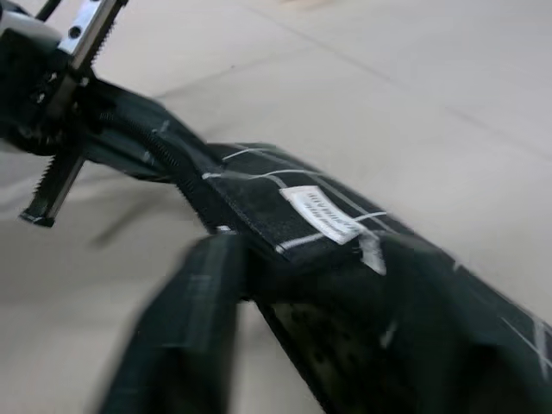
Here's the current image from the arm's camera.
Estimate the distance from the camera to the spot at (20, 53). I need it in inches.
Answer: About 5.5 in from the camera.
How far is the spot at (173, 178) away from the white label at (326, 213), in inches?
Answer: The distance is about 2.3 in.
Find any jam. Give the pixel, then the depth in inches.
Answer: I can't find the jam in this picture.
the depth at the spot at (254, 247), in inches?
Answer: It's roughly 3.7 in from the lens.
